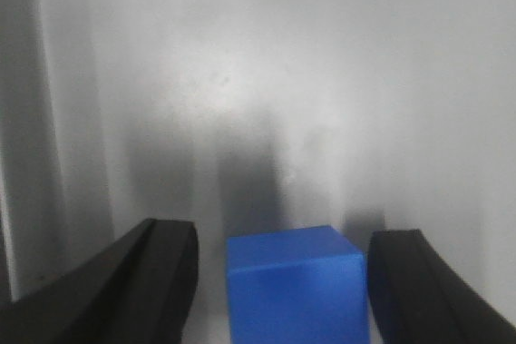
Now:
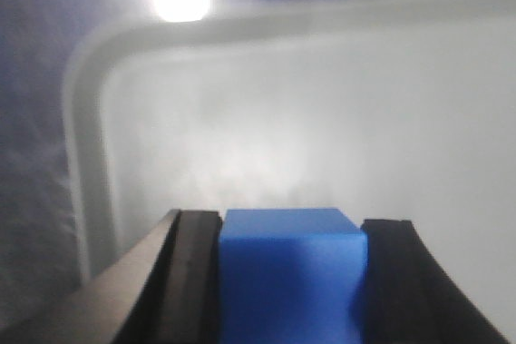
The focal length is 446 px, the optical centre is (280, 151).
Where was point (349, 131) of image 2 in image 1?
[388, 58]
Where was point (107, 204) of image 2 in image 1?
[51, 143]
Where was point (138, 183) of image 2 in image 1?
[94, 116]
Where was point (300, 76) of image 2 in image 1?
out of view
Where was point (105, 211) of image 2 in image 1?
[48, 154]
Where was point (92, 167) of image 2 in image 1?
[26, 91]
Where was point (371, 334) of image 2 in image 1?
on the gripper
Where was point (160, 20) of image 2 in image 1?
out of view
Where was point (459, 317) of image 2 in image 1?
on the gripper
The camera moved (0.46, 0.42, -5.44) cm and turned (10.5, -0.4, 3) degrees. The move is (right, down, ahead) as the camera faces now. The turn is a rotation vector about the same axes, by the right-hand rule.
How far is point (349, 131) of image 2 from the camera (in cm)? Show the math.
In image 1: (388, 58)
Lens distortion: small
With the camera's turn undone = (388, 58) rotated by (-10.5, 0.4, -3) degrees = (386, 135)
Shift in x = 386 - 349 = 37 px
Pixels from centre = 386 - 280 = 106 px
Depth = (focal length × move right - pixels from centre × move ahead) / shift = (446 × 0.46 - 106 × (-5.44)) / 37 = (205.16 - (-576.64)) / 37 = 781.8 / 37 = 21.1 cm
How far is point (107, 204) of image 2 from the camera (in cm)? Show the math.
In image 1: (51, 143)
Lens distortion: small
With the camera's turn undone = (51, 143) rotated by (-10.5, 0.4, -3) degrees = (53, 237)
Shift in x = 53 - 107 = -54 px
Pixels from centre = 53 - 280 = -227 px
Depth = (focal length × move right - pixels from centre × move ahead) / shift = (446 × 0.46 - (-227) × (-5.44)) / (-54) = (205.16 - 1234.88) / (-54) = -1029.72 / (-54) = 19.1 cm
